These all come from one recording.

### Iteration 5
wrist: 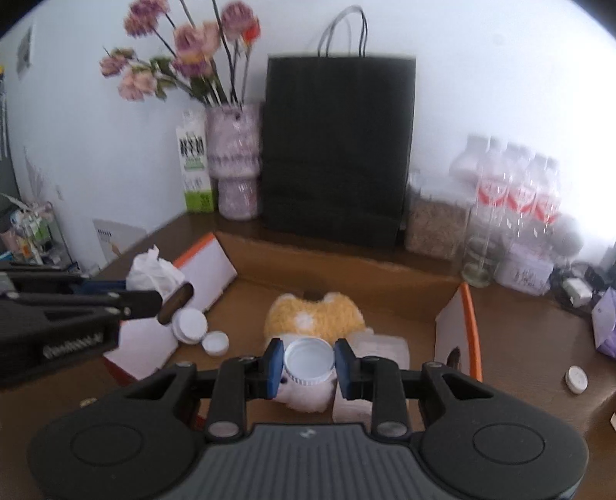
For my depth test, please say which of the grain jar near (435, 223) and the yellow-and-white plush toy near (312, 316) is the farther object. grain jar

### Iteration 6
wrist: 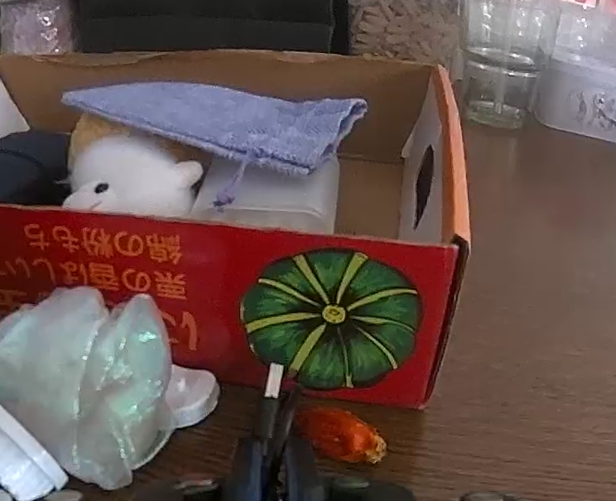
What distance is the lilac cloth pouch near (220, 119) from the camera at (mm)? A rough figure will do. 318
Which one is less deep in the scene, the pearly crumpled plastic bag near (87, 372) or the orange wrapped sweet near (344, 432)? pearly crumpled plastic bag
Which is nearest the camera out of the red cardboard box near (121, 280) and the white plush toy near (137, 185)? red cardboard box

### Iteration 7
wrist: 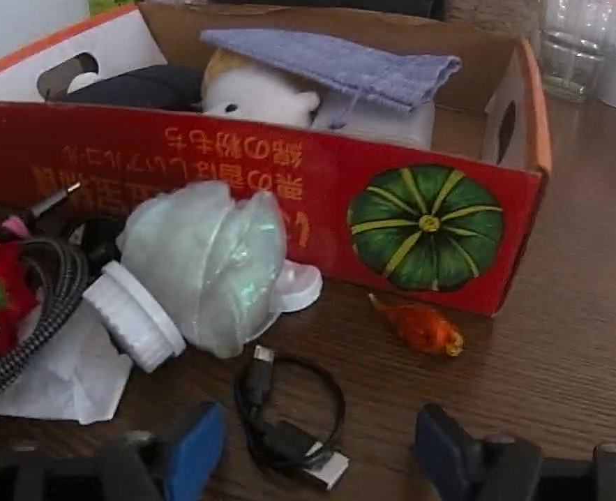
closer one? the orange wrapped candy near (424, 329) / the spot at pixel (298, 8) orange wrapped candy near (424, 329)
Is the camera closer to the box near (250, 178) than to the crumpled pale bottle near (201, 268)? no
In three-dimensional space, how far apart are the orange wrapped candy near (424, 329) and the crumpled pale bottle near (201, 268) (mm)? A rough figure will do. 86

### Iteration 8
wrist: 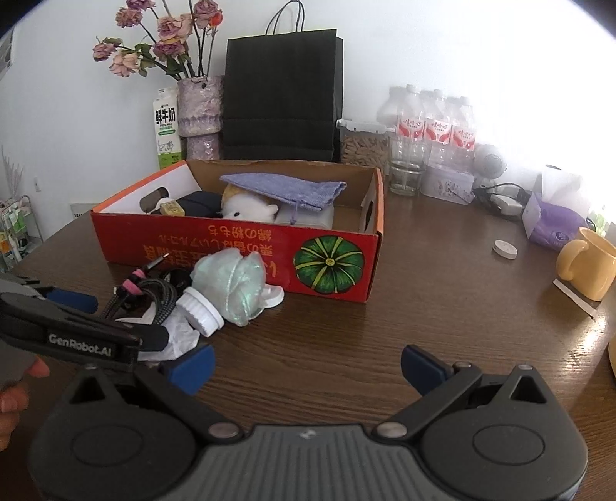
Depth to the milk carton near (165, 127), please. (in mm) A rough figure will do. 601

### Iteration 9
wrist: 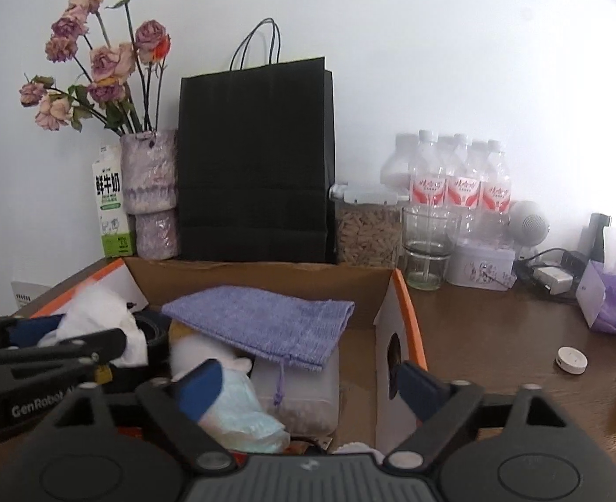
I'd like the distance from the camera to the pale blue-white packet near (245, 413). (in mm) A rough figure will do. 149
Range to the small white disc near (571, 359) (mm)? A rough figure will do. 251
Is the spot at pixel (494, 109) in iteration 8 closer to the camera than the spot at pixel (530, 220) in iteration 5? no
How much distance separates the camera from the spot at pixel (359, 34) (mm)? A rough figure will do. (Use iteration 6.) 530

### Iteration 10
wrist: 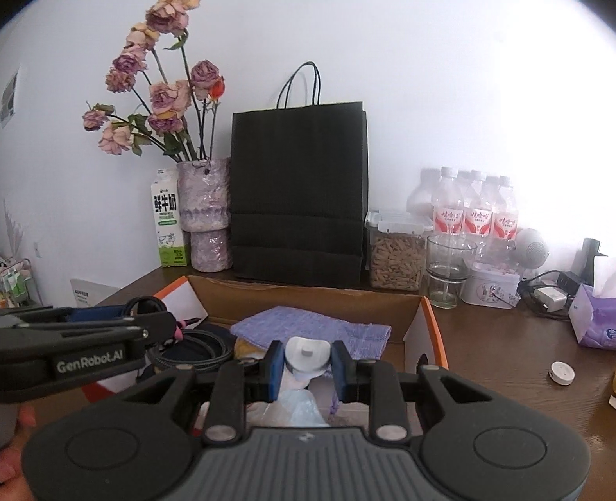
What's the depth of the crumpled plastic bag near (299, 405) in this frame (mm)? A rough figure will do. 169
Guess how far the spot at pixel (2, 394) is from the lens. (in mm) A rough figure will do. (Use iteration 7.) 160
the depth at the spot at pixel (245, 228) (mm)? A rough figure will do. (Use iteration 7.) 172
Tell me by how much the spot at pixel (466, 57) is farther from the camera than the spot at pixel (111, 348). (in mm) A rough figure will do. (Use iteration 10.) 338
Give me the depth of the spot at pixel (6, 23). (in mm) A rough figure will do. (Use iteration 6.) 585
